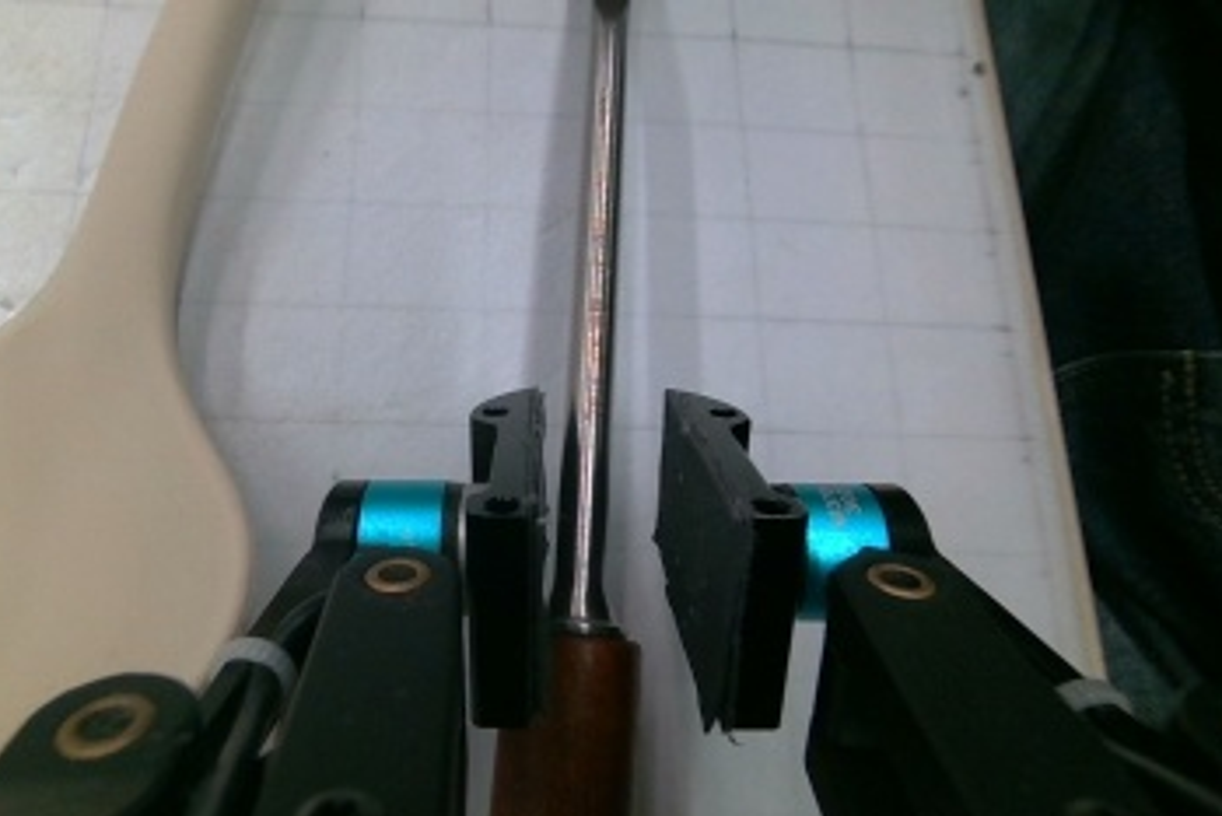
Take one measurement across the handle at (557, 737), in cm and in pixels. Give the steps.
Physical size ≈ 1.4 cm
Endpoints: (503, 733), (632, 743)
Size in the image = √((632 - 503)² + (743 - 733)²) = 129 px
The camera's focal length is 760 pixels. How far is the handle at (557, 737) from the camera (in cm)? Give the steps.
Depth = focal length × physical size / size in the image = 760 × 1.4 / 129 = 8.2 cm
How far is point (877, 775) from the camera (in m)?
0.063
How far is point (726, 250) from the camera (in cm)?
13.7
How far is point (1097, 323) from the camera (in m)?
0.214
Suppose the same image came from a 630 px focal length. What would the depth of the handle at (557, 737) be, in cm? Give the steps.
Depth = focal length × physical size / size in the image = 630 × 1.4 / 129 = 6.8 cm
